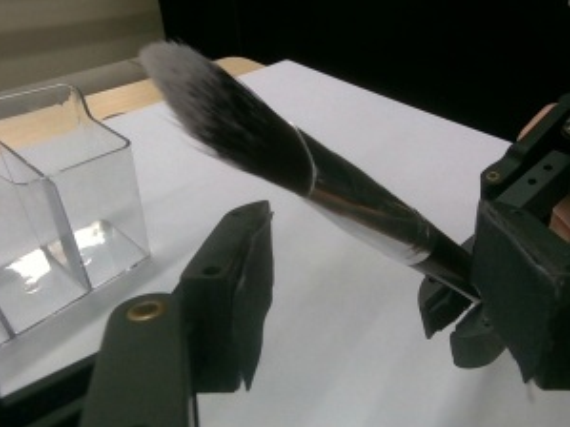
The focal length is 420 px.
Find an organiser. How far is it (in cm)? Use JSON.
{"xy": [37, 222], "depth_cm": 19.6}
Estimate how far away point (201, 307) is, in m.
0.07
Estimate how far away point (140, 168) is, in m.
0.35
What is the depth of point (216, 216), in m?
0.31
